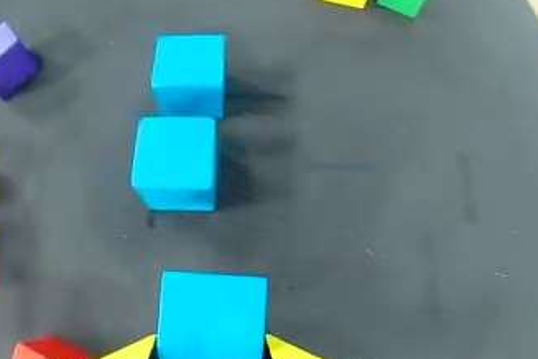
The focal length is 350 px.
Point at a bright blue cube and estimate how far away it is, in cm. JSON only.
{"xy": [176, 147], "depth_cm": 12.7}
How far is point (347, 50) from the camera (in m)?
0.174
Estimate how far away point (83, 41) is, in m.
0.180
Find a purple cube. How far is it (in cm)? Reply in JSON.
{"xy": [2, 60], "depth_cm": 14.8}
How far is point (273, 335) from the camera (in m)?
0.137
